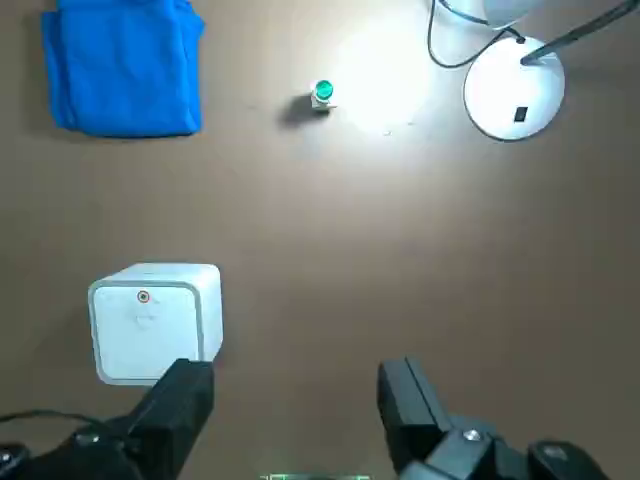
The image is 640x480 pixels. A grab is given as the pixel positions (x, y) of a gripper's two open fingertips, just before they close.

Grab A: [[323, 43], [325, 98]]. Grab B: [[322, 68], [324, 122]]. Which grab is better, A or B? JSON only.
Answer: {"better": "B", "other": "finger_hits_object"}

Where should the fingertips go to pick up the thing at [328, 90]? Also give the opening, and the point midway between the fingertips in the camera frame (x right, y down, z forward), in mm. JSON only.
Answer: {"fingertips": [[304, 96], [343, 95]], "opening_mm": 52, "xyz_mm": [1, -197, 513]}

